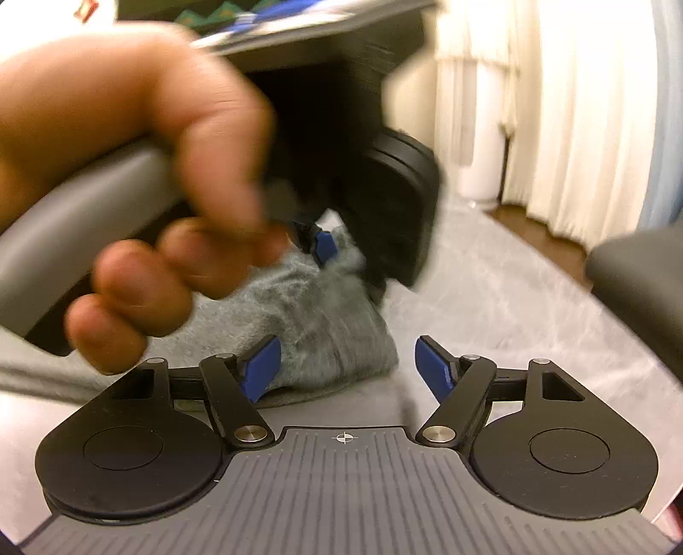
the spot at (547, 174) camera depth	1.290 m.
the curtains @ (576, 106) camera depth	0.998 m.
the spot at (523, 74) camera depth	1.204 m.
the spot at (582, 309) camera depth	0.227 m.
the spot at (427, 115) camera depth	1.731 m.
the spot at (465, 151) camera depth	1.482 m.
